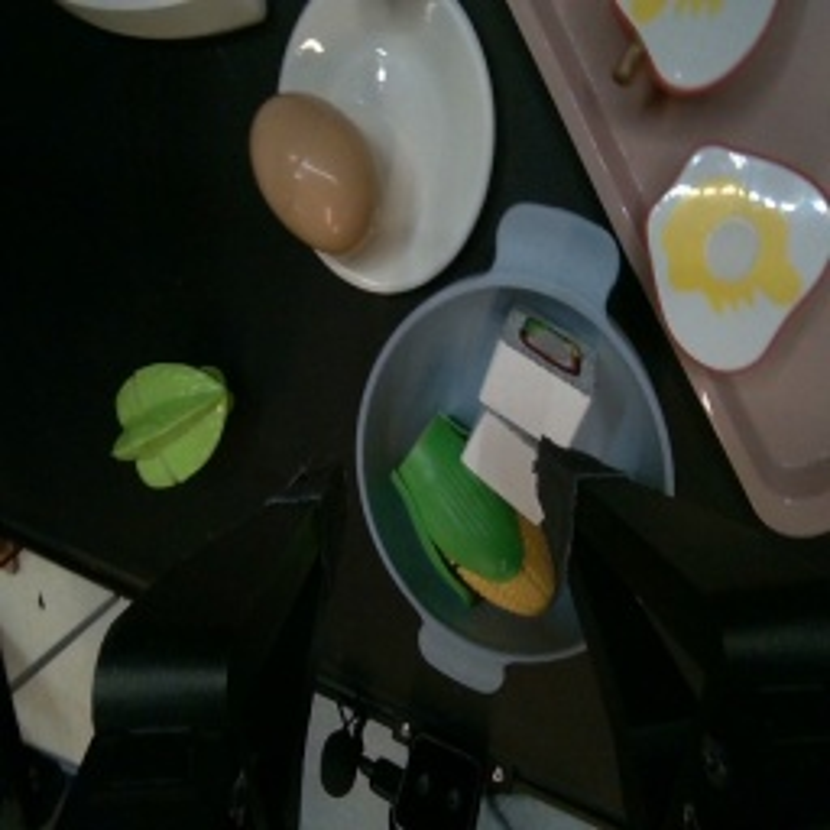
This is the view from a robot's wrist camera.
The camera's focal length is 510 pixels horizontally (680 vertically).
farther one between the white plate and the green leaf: green leaf
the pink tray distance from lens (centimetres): 21.1
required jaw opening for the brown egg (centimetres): 4.7
